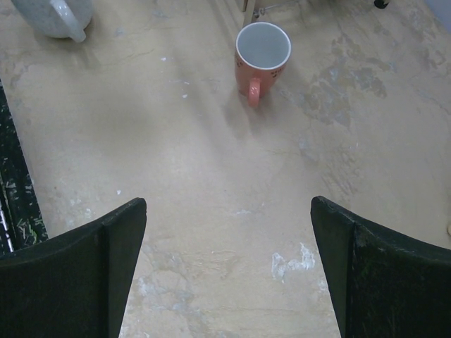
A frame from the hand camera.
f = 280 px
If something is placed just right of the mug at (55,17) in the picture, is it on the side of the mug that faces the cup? yes
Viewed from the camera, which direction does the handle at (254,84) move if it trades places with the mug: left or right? left
